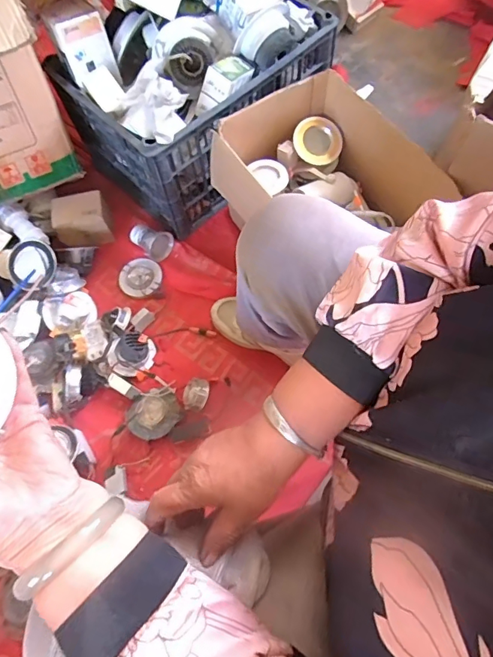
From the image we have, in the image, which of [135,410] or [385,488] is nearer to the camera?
[385,488]

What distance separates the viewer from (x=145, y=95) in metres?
0.740

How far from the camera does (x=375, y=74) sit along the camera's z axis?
1.157 metres

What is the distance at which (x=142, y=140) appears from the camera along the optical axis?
2.482 ft

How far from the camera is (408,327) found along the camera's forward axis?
0.344 metres

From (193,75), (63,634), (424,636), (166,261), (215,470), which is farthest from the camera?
(166,261)

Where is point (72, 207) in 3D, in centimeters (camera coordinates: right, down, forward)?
(-36.1, -25.8, 92.8)

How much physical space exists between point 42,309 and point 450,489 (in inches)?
32.79

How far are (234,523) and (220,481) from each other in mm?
40

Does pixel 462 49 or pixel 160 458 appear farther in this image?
pixel 462 49

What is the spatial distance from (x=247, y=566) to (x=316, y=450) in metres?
0.105

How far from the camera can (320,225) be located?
43.8cm

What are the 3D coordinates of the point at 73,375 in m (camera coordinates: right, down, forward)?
(-0.312, 0.077, 0.846)

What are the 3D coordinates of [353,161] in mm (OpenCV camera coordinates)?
(221, -350, 903)

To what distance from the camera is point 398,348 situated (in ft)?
1.136

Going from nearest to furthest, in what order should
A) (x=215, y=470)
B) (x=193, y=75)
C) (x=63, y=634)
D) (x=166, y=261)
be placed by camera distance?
1. (x=63, y=634)
2. (x=215, y=470)
3. (x=193, y=75)
4. (x=166, y=261)

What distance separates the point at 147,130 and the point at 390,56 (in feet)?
2.685

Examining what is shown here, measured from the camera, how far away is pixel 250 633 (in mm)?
302

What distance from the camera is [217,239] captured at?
97.8cm

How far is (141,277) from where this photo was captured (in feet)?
3.149

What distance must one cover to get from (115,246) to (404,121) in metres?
0.802

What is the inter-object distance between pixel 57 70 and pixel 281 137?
0.455m

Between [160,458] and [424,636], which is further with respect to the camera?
[160,458]
